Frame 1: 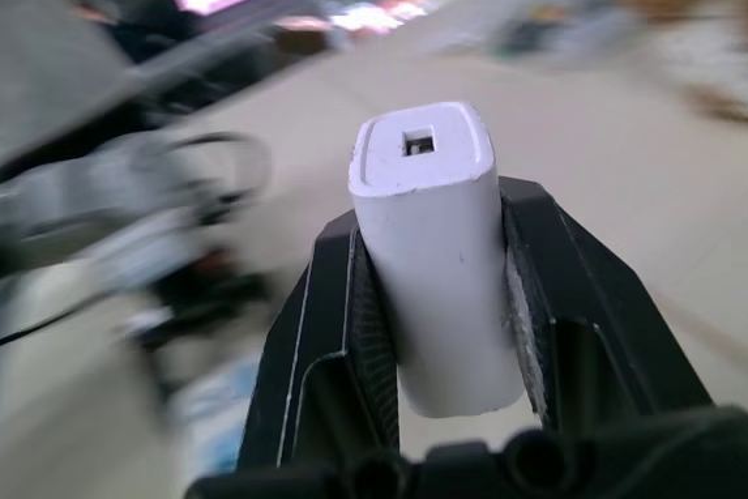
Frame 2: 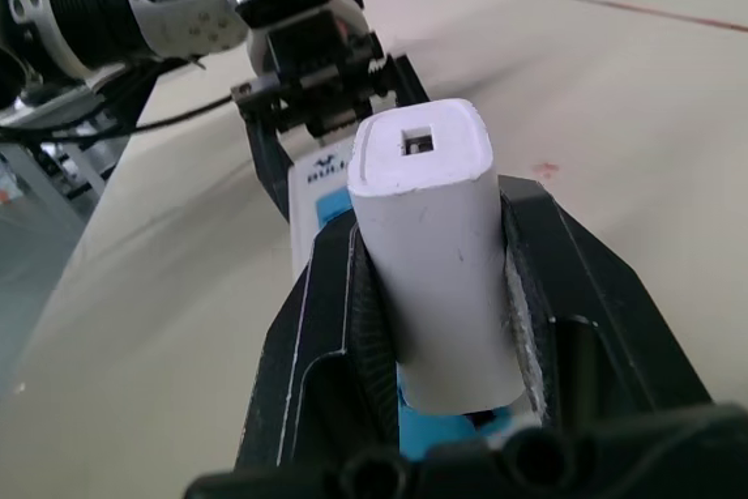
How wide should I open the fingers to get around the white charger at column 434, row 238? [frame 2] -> 1.9 cm
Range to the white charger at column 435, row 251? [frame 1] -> 7.5 cm
